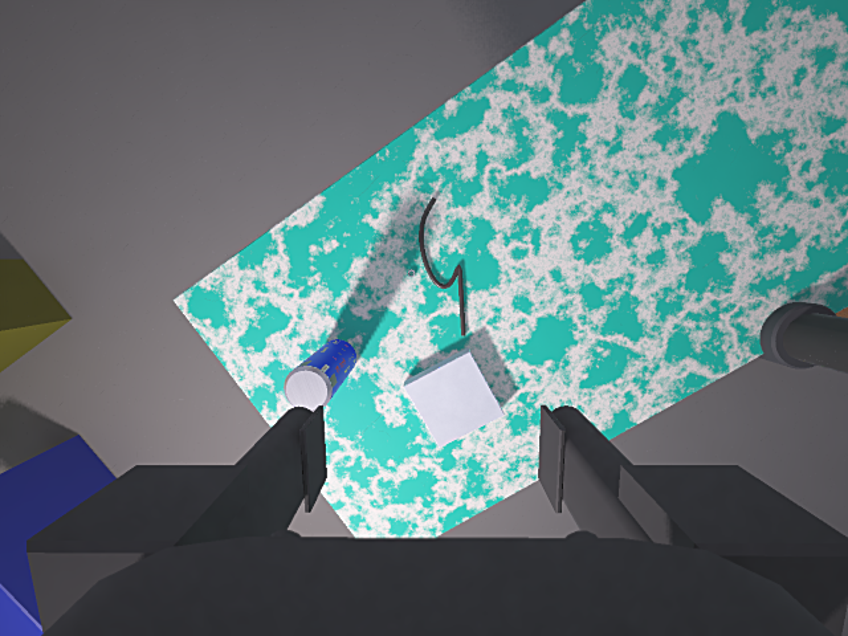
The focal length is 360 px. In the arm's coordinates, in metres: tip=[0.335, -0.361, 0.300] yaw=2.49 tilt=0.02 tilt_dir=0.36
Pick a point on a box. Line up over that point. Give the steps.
Box: at (453, 398)
Spot straight below the gripper: (433, 296)
Error right in the image ≈ 0.028 m
Error up in the image ≈ -0.139 m
Image right, in the arm's axes = (cos(yaw), sin(yaw)) = (cos(2.49), sin(2.49)) = (-0.795, 0.606)
Image up, in the arm's axes = (-sin(yaw), cos(yaw)) = (-0.606, -0.795)
Move = error right × image right + error up × image up = 0.028 × (-0.795, 0.606) + (-0.139) × (-0.606, -0.795) = (0.062, 0.127) m
Target = tip + move = (0.335, -0.361) + (0.062, 0.127) = (0.397, -0.234) m
Length of the move = √(0.062² + 0.127²) = 0.141 m
Already lined up (within 0.02 m)? 0.141 ≥ 0.02, so no
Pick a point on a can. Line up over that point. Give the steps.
Can: at (319, 375)
Spot straight below the gripper: (433, 296)
Error right in the image ≈ -0.121 m
Error up in the image ≈ -0.069 m
Image right, in the arm's axes = (cos(yaw), sin(yaw)) = (cos(2.49), sin(2.49)) = (-0.795, 0.606)
Image up, in the arm's axes = (-sin(yaw), cos(yaw)) = (-0.606, -0.795)
Move = error right × image right + error up × image up = -0.121 × (-0.795, 0.606) + (-0.069) × (-0.606, -0.795) = (0.138, -0.018) m
Target = tip + move = (0.335, -0.361) + (0.138, -0.018) = (0.473, -0.379) m
Length of the move = √(0.138² + (-0.018)²) = 0.139 m
Already lined up (within 0.02 m)? 0.139 ≥ 0.02, so no
